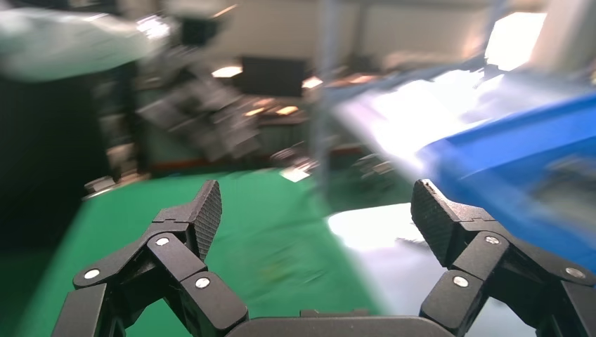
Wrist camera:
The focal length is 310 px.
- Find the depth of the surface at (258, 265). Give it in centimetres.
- Approx. 65cm
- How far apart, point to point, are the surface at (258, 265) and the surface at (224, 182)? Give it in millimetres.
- Approx. 372mm
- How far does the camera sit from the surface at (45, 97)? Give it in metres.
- Approx. 1.51m
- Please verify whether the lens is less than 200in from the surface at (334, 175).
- Yes
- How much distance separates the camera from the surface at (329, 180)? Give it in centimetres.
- Approx. 287cm
